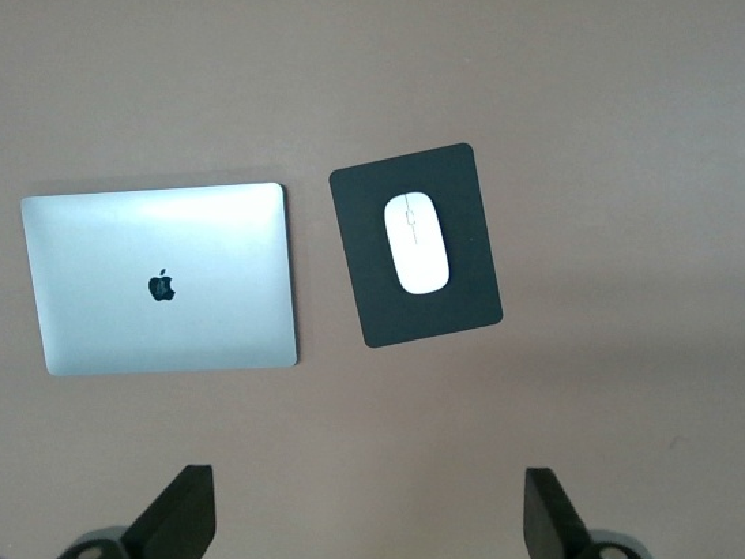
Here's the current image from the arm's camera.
Query: What is the two-direction offset between the gripper axis and the white mouse?
[a] 1 in right, 4 in up
[b] 1 in right, 4 in down
[c] 1 in left, 4 in down
[d] 1 in left, 4 in up
Result: [a]
Query: What's the along-axis gap between the gripper tips and the white mouse?
[a] 30 in
[b] 10 in
[c] 53 in
[d] 17 in
Result: [d]
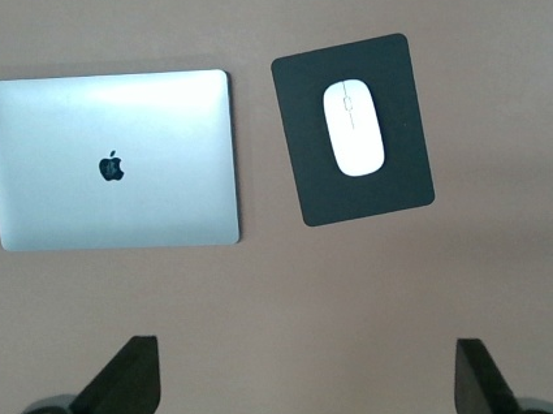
Query: What is the two-direction offset between the gripper axis and the white mouse?
[a] 1 in right, 4 in down
[b] 1 in right, 4 in up
[c] 1 in left, 4 in up
[d] 1 in left, 4 in down
Result: [b]
Query: What's the along-axis gap between the gripper tips and the white mouse?
[a] 11 in
[b] 17 in
[c] 6 in
Result: [b]
